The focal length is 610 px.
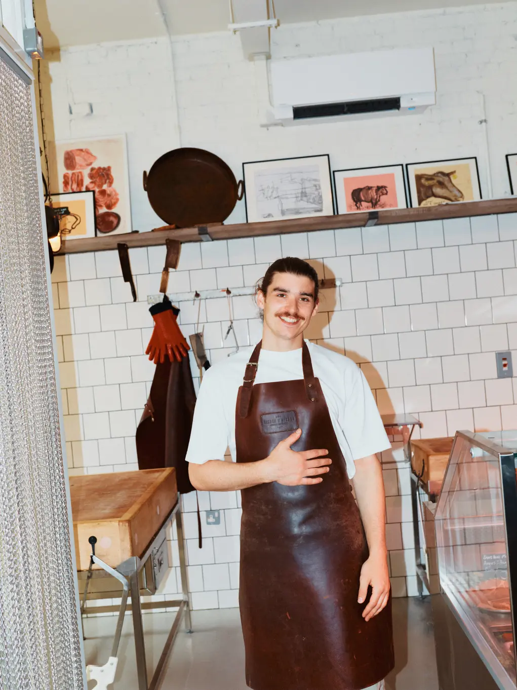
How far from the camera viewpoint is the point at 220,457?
1.85 metres

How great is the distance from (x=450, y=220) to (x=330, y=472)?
2.21 metres

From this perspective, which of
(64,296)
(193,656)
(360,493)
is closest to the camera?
(360,493)

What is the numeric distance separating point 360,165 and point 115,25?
1582 millimetres

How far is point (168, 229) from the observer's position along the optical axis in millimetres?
3291

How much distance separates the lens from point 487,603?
1.60 m

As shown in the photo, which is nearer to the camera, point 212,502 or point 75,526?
point 75,526

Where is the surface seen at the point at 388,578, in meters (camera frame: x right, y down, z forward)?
(0.38, 0.68, 1.78)

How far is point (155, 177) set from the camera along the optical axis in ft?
11.5

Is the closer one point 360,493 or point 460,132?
point 360,493

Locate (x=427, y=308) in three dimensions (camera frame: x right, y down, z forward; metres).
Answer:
(0.98, -0.21, 3.52)

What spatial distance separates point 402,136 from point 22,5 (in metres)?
2.97

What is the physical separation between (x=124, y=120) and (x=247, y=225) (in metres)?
1.03

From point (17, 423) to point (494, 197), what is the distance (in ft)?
10.7

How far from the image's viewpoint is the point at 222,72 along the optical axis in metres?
3.53

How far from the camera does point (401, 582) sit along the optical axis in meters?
3.51

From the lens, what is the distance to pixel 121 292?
3561 mm

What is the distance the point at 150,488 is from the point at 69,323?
4.60ft

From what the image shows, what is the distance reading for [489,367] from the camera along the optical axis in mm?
3500

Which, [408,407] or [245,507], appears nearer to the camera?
[245,507]

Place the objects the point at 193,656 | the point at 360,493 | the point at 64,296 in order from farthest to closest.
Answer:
the point at 64,296 → the point at 193,656 → the point at 360,493

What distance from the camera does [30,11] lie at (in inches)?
35.0

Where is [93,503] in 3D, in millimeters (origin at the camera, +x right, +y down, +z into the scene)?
(-657, 631, 2418)
